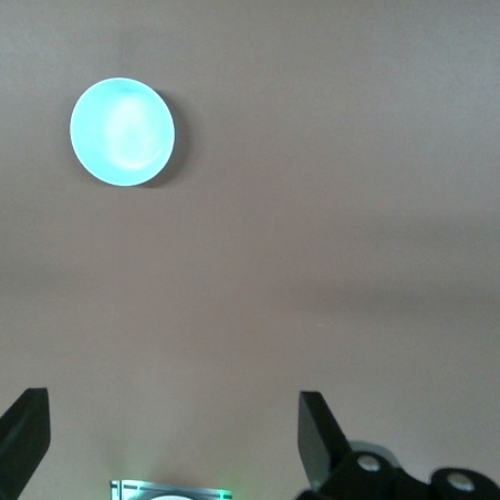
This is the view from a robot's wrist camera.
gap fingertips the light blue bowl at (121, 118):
42.5 centimetres
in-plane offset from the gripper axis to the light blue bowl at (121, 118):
left 8.9 centimetres and up 17.1 centimetres
